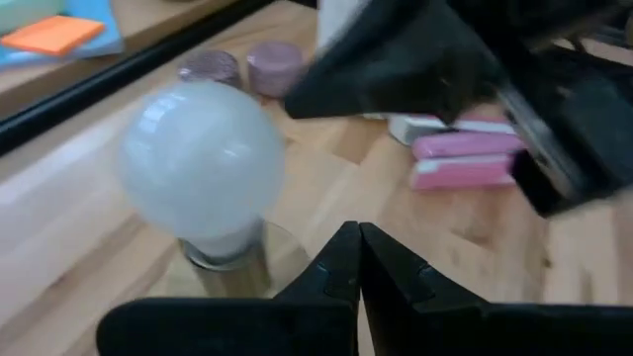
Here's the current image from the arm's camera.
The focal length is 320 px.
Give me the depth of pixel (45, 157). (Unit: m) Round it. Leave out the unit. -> 0.28
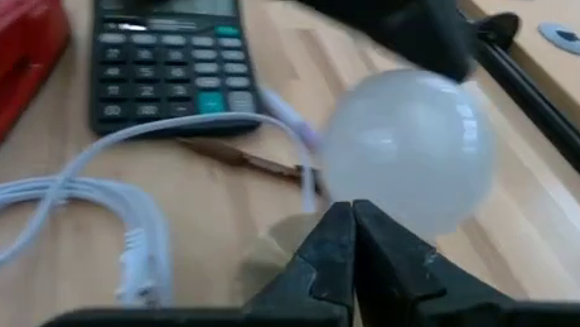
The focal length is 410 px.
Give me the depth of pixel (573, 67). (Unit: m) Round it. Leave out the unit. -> 0.48
